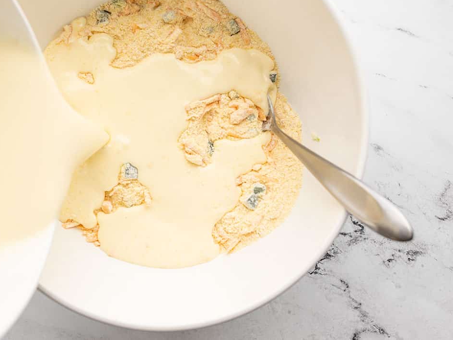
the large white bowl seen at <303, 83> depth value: 22.9 inches.
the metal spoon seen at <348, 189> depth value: 19.9 inches.
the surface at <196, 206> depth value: 22.7 inches.
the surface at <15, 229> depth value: 19.7 inches.
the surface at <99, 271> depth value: 22.3 inches.
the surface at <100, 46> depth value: 23.1 inches.
